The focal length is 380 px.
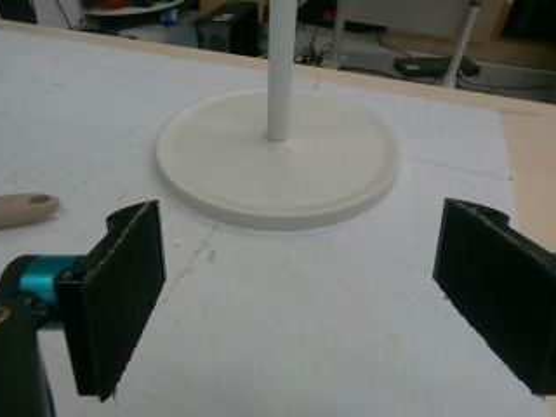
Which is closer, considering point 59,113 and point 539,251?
point 539,251

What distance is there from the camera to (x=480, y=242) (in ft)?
0.288

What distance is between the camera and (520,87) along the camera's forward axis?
2056 millimetres

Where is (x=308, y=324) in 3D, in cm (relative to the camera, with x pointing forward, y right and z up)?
(20.6, 1.6, -6.3)

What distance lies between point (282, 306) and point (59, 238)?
15.4 centimetres

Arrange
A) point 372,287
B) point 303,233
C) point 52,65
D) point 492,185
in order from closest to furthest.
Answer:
point 372,287 → point 303,233 → point 492,185 → point 52,65

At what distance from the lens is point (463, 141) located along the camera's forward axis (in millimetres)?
357

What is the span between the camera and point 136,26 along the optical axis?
2.750 meters

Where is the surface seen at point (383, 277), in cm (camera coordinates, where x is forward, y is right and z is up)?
(23.3, 6.4, -4.2)

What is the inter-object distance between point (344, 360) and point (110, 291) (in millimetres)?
151

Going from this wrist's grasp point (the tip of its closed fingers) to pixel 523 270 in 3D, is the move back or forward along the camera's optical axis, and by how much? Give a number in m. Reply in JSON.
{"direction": "back", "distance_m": 0.038}

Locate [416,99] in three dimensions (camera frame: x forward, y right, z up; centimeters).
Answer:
(41.9, 15.1, 11.9)

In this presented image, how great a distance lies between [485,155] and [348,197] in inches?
6.11

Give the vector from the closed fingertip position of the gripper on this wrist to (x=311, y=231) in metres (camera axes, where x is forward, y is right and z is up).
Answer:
(0.146, 0.019, -0.010)

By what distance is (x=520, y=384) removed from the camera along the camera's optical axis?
0.613 ft

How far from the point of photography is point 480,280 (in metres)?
0.088

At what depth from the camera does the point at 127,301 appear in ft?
0.255

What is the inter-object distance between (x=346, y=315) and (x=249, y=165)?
139mm

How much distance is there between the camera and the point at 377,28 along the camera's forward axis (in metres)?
2.671

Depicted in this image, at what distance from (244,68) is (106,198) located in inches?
10.82

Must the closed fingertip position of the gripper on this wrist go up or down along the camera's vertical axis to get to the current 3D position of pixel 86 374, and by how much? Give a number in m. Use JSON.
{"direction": "down", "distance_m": 0.023}

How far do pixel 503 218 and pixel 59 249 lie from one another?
244 millimetres

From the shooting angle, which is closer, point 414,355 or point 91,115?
point 414,355

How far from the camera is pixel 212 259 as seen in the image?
23.6 centimetres

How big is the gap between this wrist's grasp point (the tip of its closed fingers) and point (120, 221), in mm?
49

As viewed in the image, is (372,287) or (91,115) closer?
(372,287)

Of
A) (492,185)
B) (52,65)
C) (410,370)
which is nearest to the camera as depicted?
(410,370)
